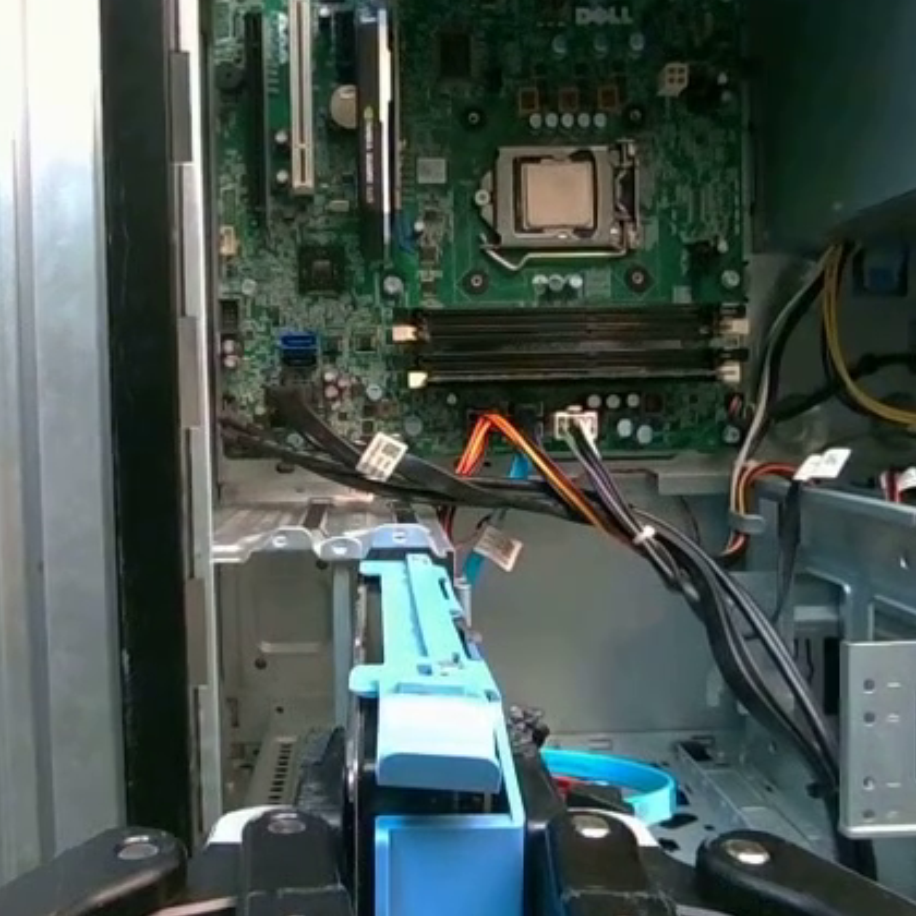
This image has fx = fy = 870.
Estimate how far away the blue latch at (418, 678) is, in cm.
14.6
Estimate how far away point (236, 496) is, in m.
0.409
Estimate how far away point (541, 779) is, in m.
0.127
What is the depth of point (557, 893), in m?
0.095
